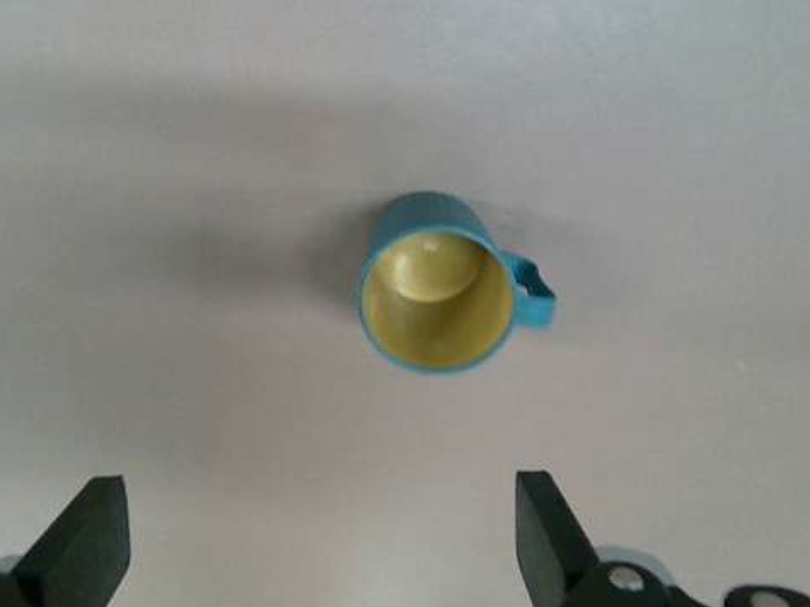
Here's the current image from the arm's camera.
Tell me how far the end effector's fingertips are from the cup. Give it in meters.
Answer: 0.257
